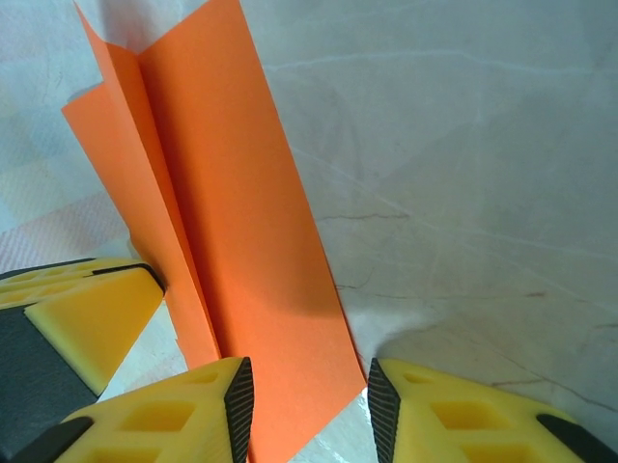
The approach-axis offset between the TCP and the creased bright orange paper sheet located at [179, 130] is 2.9 cm.
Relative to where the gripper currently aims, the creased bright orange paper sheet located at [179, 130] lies 3.3 cm to the left and 5.3 cm up.
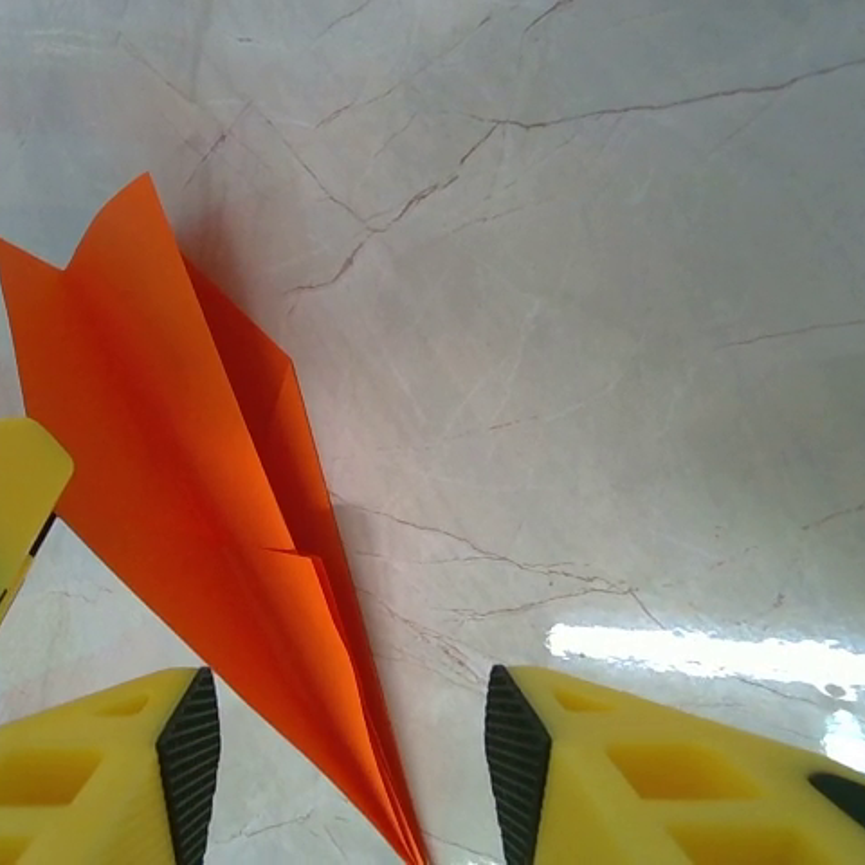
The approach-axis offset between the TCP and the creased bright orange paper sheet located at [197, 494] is 9.5 cm.
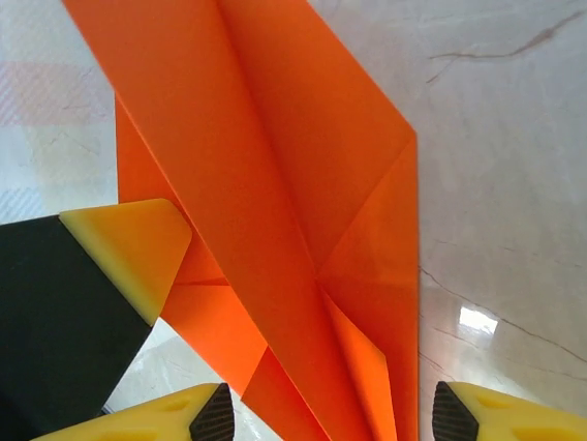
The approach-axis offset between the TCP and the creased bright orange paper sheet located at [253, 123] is 5.7 cm.
